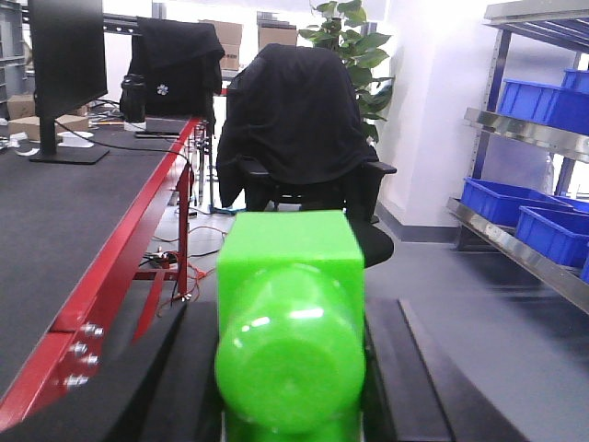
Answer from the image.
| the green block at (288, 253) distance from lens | 0.3 ft |
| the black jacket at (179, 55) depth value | 6.6 ft |
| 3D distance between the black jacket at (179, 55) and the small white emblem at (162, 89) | 0.6 ft |
